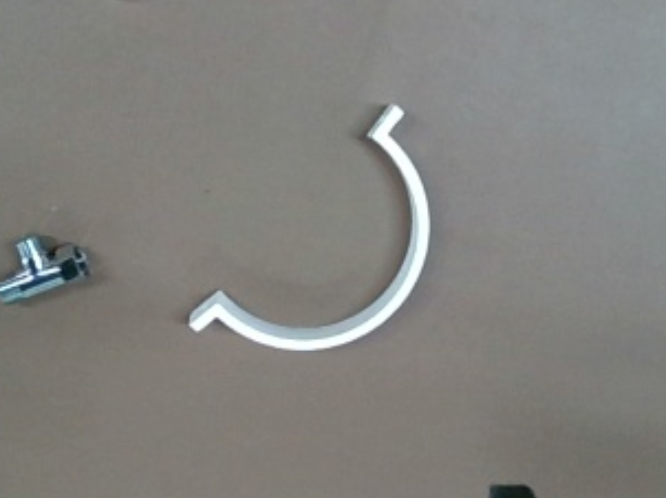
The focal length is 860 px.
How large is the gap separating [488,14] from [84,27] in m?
0.261

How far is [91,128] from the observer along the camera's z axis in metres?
0.542

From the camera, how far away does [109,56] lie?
53.4 cm

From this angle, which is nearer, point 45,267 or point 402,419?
point 45,267

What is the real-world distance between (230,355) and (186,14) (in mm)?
228

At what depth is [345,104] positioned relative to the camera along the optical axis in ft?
1.824

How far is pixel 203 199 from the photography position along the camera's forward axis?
21.98 inches

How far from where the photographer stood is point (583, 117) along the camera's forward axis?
1.884 feet

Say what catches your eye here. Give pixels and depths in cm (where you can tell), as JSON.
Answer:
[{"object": "metal pipe fitting", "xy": [40, 272], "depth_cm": 54.1}, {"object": "ring", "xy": [420, 230]}]

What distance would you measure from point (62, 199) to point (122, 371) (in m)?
0.122

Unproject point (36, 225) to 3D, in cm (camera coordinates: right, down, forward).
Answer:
(-19.4, -1.5, 55.0)

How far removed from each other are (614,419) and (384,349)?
0.564 feet

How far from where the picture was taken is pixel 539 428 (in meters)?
0.613

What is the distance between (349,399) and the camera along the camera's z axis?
23.40 inches

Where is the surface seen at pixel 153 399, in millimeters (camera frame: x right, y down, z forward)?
(-122, 101, 580)

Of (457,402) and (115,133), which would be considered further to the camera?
(457,402)

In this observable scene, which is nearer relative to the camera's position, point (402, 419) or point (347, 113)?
point (347, 113)

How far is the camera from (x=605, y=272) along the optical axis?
0.596m
